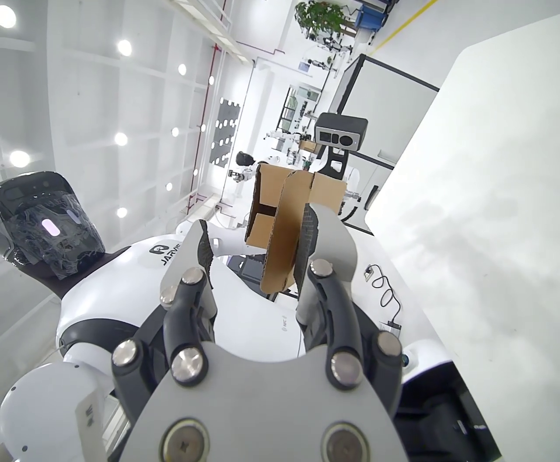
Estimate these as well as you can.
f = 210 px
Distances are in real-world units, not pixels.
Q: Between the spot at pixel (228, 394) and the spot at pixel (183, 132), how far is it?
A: 6.76 m.
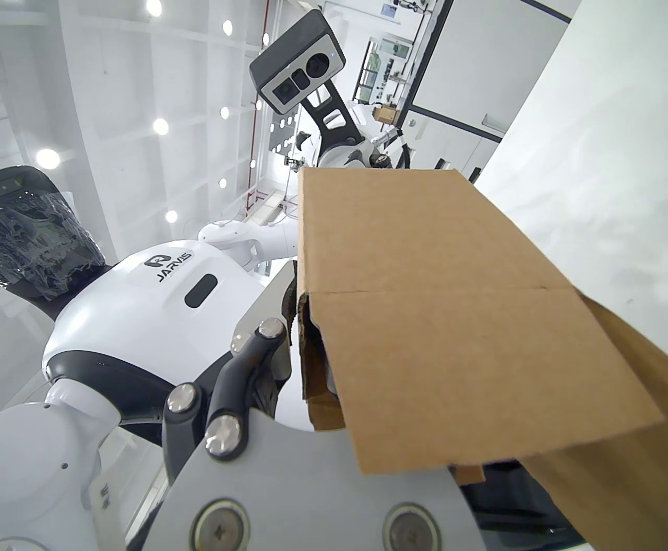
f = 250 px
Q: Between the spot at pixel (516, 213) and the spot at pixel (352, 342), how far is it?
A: 0.54 m.
